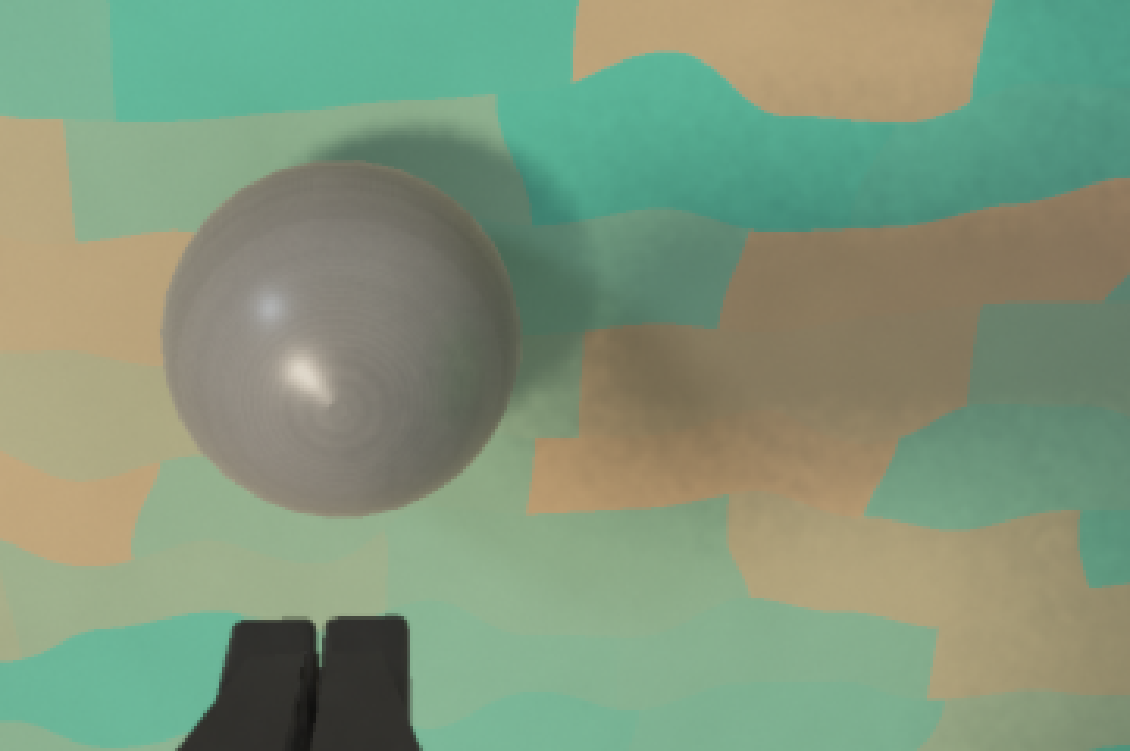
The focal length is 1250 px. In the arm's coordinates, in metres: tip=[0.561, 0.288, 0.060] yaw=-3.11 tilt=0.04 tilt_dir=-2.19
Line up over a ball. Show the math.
Ball: pixel (339, 339)
Going straight down, the gripper lands at: (342, 431)
Offset right in the picture ≈ 0.000 m
Offset up in the picture ≈ 0.013 m
Picture right, in the arm's axes = (cos(yaw), sin(yaw)) = (cos(-3.11), sin(-3.11)) = (-1.000, -0.032)
Picture up, in the arm's axes = (-sin(yaw), cos(yaw)) = (0.032, -1.000)
Move = offset right * picture right + offset up * picture up = 0.000 * (-1.000, -0.032) + 0.013 * (0.032, -1.000) = (0.000, -0.013) m
New position = tip + move = (0.561, 0.288) + (0.000, -0.013) = (0.561, 0.275) m
Length of the move = sqrt(0.000^2 + (-0.013)^2) = 0.013 m
Lined up to begin with (within 0.02 m)? 0.013 < 0.02, so yes
